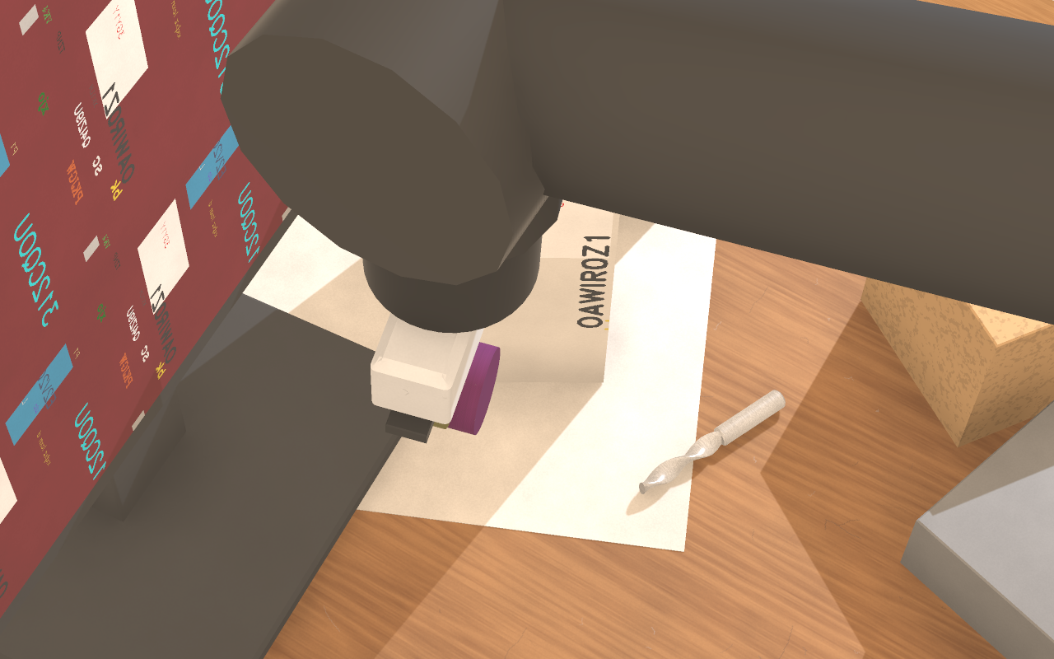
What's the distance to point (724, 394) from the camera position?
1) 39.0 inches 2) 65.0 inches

1

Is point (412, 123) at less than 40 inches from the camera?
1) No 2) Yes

2

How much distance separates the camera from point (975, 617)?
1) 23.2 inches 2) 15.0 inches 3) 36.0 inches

3

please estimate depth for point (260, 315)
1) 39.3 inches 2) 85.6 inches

1

